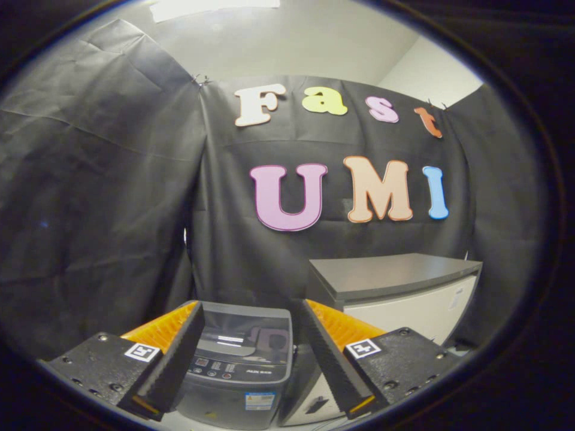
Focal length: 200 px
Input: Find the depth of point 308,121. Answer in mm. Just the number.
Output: 766
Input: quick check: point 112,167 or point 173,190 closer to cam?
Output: point 112,167
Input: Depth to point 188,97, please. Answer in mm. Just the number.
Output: 663
